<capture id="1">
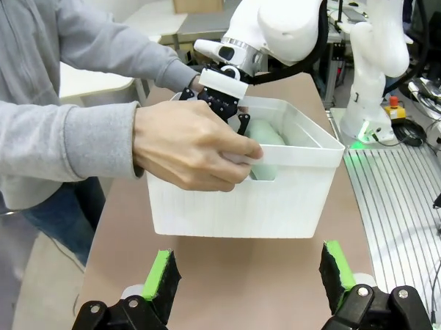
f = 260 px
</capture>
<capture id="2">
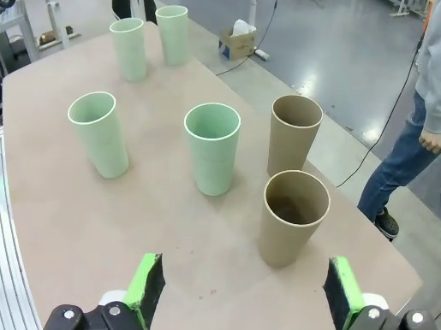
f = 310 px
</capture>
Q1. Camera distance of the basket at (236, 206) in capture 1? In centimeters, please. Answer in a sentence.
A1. From the lens, the basket at (236, 206) in capture 1 is about 36.3 cm away.

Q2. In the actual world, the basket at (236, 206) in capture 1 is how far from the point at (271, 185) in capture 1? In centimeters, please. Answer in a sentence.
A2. Measured in 3D, the distance from the basket at (236, 206) in capture 1 to the point at (271, 185) in capture 1 is 5.8 cm.

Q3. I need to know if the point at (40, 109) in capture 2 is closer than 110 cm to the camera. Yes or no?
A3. Yes

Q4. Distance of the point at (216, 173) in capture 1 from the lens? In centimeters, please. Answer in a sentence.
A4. From the lens, the point at (216, 173) in capture 1 is about 25.9 cm away.

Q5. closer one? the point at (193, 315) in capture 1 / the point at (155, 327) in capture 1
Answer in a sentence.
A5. Comparing the point at (193, 315) in capture 1 with the point at (155, 327) in capture 1, the nearer to the camera is the point at (155, 327) in capture 1.

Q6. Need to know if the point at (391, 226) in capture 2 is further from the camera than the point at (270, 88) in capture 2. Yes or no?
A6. No

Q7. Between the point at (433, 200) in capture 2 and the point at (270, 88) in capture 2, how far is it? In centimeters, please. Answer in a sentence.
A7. As the crow flies, the point at (270, 88) in capture 2 to the point at (433, 200) in capture 2 is 134.1 cm.

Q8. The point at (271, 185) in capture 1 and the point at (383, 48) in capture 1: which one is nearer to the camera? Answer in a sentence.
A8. The nearer to the camera, of the point at (271, 185) in capture 1 and the point at (383, 48) in capture 1, is the point at (271, 185) in capture 1.

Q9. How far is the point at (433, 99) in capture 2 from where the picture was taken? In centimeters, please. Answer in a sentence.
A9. From where the picture was taken, the point at (433, 99) in capture 2 is about 67.5 cm away.

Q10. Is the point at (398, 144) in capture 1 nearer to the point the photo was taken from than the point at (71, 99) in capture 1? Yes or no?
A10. Yes

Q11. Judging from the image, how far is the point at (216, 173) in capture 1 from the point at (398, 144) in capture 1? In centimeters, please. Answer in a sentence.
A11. As the crow flies, the point at (216, 173) in capture 1 to the point at (398, 144) in capture 1 is 91.3 cm.

